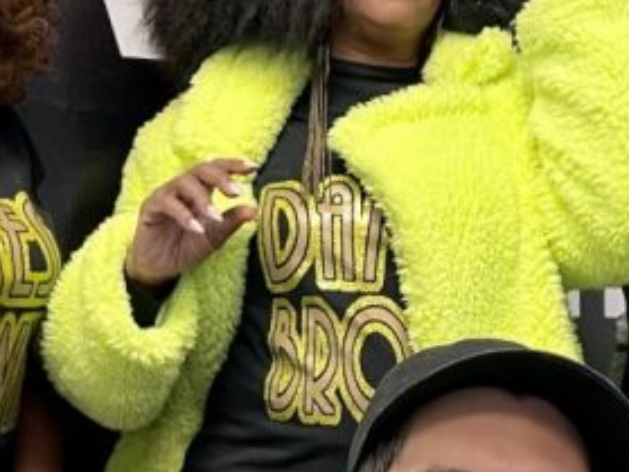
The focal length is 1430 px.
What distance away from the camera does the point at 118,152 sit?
2.03 m

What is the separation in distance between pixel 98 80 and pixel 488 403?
1.13m

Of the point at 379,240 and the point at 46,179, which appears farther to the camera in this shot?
the point at 46,179

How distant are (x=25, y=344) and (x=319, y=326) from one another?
0.33 metres

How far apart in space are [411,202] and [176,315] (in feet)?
0.95

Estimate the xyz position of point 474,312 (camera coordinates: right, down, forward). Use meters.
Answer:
(0.18, 0.09, 1.59)

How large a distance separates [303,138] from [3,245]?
0.36 meters

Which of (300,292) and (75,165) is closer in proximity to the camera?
(300,292)

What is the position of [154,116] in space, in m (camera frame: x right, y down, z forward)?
(-0.22, -0.16, 2.00)

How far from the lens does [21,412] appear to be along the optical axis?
1.69 metres

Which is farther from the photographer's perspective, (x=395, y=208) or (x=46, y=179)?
(x=46, y=179)

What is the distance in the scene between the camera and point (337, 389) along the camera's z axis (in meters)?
1.59

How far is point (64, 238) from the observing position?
1929mm

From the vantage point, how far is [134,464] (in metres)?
1.77

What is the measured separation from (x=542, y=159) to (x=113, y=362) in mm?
530

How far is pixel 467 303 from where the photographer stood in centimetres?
159

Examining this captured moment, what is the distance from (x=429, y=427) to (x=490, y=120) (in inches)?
27.5

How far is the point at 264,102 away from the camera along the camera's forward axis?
5.54ft

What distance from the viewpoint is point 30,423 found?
1698 millimetres

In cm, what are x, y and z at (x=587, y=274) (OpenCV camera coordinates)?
(31, 4, 162)

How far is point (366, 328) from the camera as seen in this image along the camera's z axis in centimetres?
160
